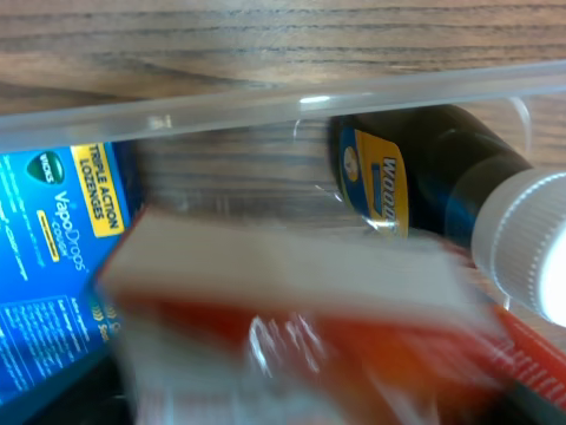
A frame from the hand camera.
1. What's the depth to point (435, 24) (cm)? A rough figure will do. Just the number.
17
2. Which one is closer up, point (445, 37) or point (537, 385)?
point (537, 385)
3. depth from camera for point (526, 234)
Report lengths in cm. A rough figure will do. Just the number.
7
